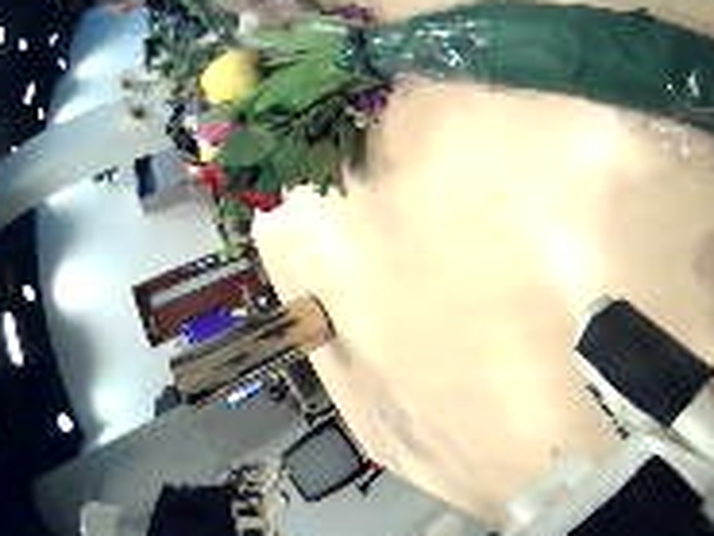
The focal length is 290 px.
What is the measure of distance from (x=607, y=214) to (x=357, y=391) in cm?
56.4

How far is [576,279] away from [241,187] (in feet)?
0.950

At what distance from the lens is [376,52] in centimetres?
14.2

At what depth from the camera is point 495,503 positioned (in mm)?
294

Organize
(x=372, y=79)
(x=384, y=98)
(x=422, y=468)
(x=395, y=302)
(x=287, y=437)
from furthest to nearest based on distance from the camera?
(x=287, y=437), (x=422, y=468), (x=395, y=302), (x=384, y=98), (x=372, y=79)

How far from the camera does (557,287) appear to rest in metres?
0.148

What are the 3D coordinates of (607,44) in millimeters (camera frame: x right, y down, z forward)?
(78, -80, 59)

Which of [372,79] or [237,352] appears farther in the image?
[237,352]

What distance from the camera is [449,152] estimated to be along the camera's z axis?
188 mm

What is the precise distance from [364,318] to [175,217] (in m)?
4.572

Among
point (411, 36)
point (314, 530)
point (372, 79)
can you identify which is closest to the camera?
point (411, 36)

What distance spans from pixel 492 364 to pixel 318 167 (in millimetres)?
217

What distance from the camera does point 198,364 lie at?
44.8 centimetres

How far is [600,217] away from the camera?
0.114m

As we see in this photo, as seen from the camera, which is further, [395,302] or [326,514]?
[326,514]

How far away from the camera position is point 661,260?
9.0 cm

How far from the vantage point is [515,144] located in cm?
14.4

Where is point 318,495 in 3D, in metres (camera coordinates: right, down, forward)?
(-0.351, 1.531, 1.701)

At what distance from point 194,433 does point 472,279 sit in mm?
2818

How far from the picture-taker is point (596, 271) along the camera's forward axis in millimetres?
123

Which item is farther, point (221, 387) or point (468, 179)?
point (221, 387)

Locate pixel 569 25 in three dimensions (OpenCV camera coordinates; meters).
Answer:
(0.067, -0.089, 0.065)

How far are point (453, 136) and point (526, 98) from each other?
59 millimetres
